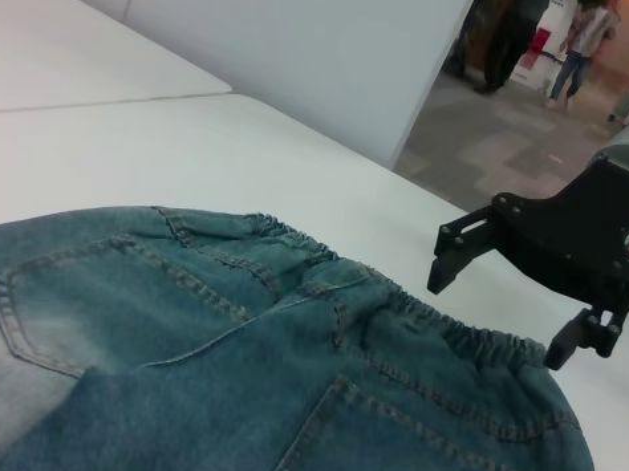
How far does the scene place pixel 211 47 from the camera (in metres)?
0.97

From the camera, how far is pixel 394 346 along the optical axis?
19.93 inches

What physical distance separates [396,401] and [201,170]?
0.29 m

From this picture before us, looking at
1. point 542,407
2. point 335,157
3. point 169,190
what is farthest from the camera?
point 335,157

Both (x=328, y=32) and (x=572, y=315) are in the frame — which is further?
(x=328, y=32)

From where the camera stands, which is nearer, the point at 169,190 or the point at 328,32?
the point at 169,190

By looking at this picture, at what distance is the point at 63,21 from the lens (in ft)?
2.94

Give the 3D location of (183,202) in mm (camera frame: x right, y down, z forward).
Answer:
(-96, -24, 595)

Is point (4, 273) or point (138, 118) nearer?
point (4, 273)

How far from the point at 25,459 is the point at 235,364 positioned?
0.14 m

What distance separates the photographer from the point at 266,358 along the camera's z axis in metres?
0.44

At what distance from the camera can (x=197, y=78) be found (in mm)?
910

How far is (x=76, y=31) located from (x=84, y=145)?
1.062 ft

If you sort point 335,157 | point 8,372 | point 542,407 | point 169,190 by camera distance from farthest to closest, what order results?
point 335,157 > point 169,190 > point 542,407 > point 8,372

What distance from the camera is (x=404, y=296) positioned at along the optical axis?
21.58 inches

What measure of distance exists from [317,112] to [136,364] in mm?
594

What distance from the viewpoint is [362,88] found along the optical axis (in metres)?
0.91

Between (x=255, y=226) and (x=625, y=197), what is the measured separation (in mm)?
253

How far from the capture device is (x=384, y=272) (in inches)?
24.76

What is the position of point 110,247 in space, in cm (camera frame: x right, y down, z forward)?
(-12.1, 0.7, 48.0)

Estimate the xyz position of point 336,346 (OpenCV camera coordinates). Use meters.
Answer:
(0.013, 0.067, 0.482)

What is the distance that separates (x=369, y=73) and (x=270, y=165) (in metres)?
0.22

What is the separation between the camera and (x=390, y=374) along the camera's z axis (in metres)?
0.48
